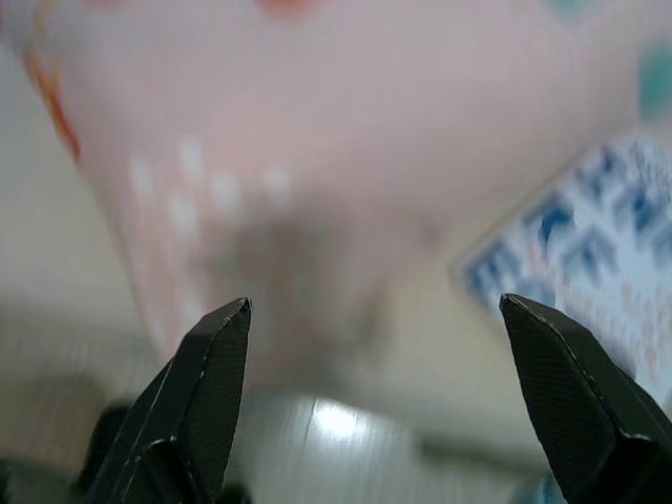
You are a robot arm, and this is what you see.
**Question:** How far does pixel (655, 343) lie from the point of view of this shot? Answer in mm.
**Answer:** 257

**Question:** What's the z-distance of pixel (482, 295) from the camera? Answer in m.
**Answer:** 0.282

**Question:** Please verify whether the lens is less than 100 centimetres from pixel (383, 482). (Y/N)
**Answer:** Y

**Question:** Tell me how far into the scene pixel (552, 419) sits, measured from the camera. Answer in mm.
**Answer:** 86

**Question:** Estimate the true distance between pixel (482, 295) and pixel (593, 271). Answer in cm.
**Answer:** 7.1

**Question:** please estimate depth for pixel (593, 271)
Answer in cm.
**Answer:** 27.1

